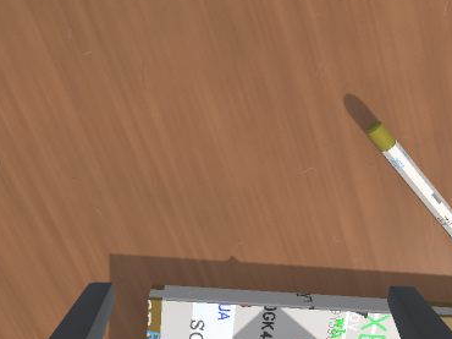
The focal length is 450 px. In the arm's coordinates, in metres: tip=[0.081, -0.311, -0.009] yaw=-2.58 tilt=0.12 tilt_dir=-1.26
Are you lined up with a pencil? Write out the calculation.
Pencil: at (440, 208)
Spot straight below the gripper: (239, 197)
Offset right in the image ≈ 0.091 m
Offset up in the image ≈ -0.002 m
Image right, in the arm's axes = (cos(yaw), sin(yaw)) = (cos(-2.58), sin(-2.58)) = (-0.846, -0.533)
Image up, in the arm's axes = (-sin(yaw), cos(yaw)) = (0.533, -0.846)
Move = offset right · image right + offset up · image up = 0.091 · (-0.846, -0.533) + (-0.002) · (0.533, -0.846) = (-0.078, -0.047) m
Target = tip + move = (0.081, -0.311) + (-0.078, -0.047) = (0.003, -0.358) m
Length of the move = √((-0.078)² + (-0.047)²) = 0.091 m
Lined up (within 0.02 m)? 0.091 ≥ 0.02, so no
